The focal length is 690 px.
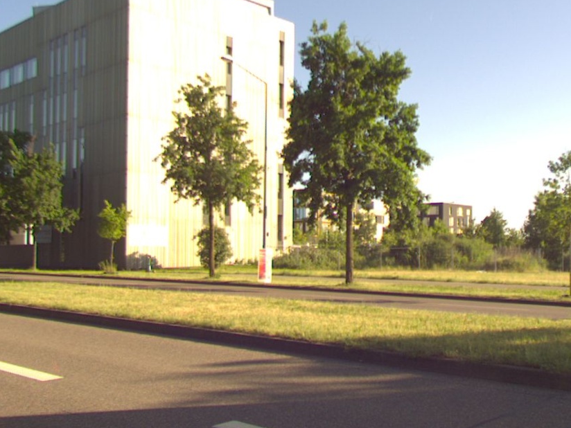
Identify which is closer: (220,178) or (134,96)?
(220,178)

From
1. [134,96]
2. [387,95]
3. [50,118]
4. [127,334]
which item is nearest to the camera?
[127,334]

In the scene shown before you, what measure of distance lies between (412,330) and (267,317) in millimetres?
3128

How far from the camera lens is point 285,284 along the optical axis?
35.4 m

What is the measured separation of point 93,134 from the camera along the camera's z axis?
5995cm

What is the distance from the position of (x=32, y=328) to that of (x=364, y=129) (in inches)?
661

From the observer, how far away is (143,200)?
56554 mm

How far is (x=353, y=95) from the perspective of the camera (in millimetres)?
28280

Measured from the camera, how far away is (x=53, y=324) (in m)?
13.9

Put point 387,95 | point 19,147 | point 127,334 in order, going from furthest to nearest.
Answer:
point 19,147 > point 387,95 > point 127,334

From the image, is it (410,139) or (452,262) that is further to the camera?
(452,262)

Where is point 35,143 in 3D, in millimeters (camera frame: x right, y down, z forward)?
(-21542, -5929, 62718)

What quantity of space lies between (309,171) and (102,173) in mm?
33171

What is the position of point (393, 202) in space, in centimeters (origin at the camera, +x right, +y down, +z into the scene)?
(423, -44, 2664)

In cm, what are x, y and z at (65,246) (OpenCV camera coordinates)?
(-1908, 276, 6262)

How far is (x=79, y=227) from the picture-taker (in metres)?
60.9

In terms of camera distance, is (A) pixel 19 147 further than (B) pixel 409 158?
Yes

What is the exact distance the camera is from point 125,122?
56.2 metres

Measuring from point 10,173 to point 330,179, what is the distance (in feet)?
136

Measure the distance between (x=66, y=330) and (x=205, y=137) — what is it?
24123mm

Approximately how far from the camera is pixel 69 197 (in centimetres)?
6228

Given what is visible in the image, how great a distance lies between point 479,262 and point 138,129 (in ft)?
104

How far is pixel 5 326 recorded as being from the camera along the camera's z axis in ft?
45.0
